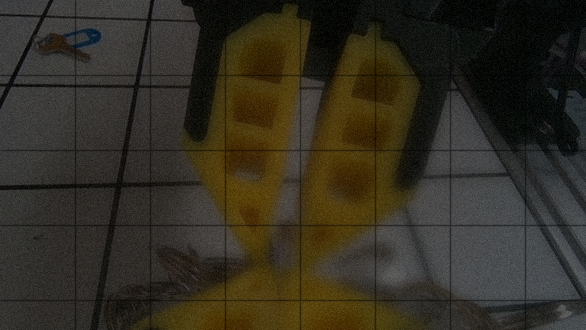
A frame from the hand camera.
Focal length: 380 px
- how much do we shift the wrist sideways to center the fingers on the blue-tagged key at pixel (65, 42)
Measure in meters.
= left: 0.19
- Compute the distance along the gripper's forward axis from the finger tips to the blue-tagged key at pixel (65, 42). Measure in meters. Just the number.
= 0.28
